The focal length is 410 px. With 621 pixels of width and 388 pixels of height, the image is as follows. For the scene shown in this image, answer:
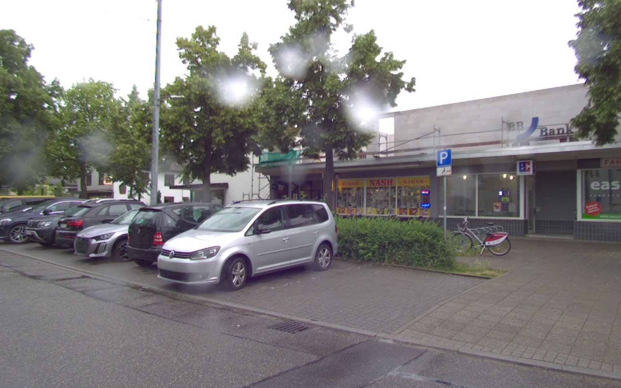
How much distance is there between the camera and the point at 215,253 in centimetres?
735

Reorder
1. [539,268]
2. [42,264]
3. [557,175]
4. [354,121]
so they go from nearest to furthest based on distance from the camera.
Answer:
[539,268]
[42,264]
[354,121]
[557,175]

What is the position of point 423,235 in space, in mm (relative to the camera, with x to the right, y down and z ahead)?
(2747, 979, 10012)

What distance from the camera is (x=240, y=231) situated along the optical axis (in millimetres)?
7737

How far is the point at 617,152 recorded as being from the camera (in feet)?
51.0

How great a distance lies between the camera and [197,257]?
23.9 ft

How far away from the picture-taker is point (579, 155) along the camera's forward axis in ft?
54.0

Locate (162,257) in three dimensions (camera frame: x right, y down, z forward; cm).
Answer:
(-273, 114, 761)

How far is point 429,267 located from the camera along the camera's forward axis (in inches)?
386

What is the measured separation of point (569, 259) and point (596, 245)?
16.6ft

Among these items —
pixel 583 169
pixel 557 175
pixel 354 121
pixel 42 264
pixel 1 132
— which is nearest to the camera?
pixel 42 264

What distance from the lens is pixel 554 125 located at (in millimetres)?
17357

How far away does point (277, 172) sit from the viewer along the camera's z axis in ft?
86.7

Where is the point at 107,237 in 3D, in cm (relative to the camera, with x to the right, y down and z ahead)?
(-531, 112, 1083)

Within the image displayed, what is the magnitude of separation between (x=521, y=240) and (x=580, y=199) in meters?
3.06

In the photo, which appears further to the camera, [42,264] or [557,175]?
[557,175]

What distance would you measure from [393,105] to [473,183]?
26.8ft

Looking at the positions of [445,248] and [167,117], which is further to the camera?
[167,117]

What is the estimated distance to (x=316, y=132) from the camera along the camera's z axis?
19.7m

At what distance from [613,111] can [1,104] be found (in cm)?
3083

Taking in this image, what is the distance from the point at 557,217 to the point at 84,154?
34729 millimetres

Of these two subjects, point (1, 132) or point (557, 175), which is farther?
point (1, 132)

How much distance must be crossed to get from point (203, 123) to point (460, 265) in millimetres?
16107
